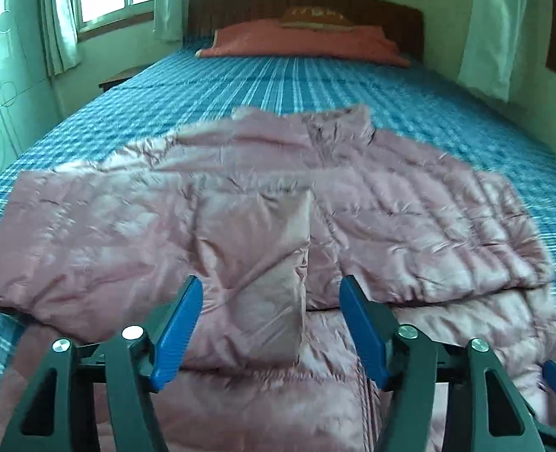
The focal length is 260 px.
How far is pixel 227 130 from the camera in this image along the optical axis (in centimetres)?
34.0

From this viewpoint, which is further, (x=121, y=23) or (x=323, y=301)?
(x=121, y=23)

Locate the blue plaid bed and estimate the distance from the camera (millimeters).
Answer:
[314, 85], 597 millimeters

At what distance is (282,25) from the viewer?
103.4 centimetres

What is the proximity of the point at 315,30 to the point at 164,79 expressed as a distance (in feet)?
2.64

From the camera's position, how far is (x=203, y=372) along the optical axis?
0.14m

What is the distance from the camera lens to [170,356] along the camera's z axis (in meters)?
0.07

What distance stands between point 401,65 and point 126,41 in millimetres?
1774

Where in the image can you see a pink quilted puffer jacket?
(399, 213)

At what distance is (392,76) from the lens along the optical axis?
803 millimetres

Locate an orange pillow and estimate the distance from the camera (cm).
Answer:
(302, 40), 100.0 cm

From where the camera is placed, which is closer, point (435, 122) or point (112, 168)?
point (112, 168)

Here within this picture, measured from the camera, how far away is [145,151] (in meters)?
0.32

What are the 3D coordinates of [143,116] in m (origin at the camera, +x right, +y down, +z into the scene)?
(-0.264, -0.212, 0.436)

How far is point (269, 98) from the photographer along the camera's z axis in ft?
1.64

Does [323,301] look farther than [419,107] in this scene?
No

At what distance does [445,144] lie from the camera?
39.5 centimetres

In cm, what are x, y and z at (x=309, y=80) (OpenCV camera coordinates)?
(8.7, -39.2, 63.1)

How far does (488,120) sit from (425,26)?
47.74 inches

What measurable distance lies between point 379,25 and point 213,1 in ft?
3.48
